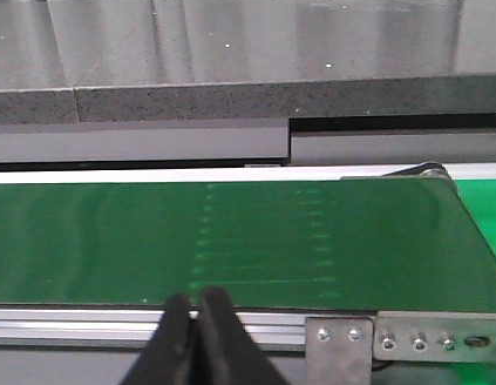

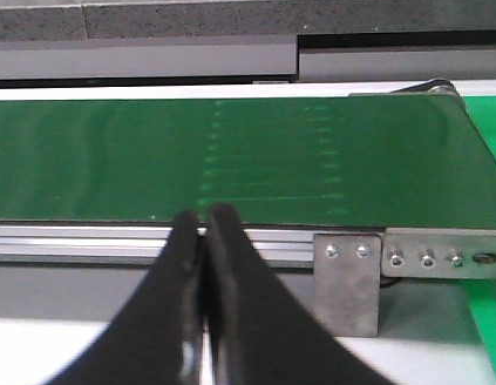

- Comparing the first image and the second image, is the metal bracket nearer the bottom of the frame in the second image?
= no
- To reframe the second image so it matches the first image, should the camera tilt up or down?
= up
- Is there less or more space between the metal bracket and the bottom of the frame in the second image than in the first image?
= more
